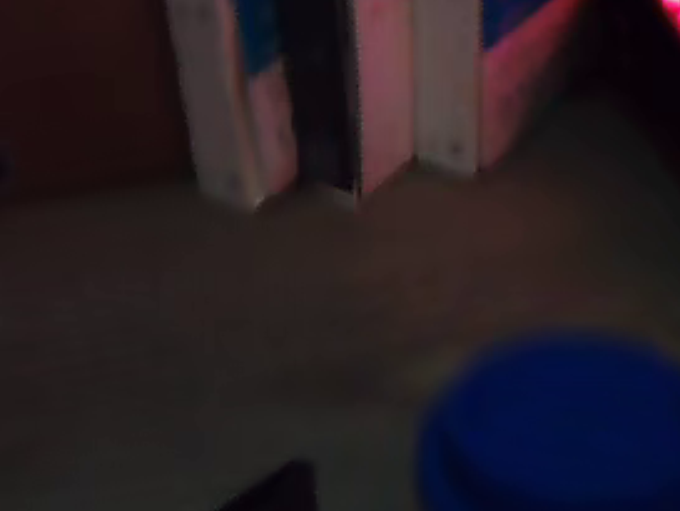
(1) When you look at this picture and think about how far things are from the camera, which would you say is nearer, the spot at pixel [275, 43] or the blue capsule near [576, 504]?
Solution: The blue capsule near [576, 504]
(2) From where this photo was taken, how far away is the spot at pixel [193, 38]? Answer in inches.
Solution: 8.8 in
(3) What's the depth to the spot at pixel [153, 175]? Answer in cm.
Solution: 25.1 cm
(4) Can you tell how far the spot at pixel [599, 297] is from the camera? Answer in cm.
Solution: 20.7 cm
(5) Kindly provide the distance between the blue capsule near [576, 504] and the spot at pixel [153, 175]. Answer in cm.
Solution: 16.0 cm
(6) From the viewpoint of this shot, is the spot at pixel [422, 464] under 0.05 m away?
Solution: Nope
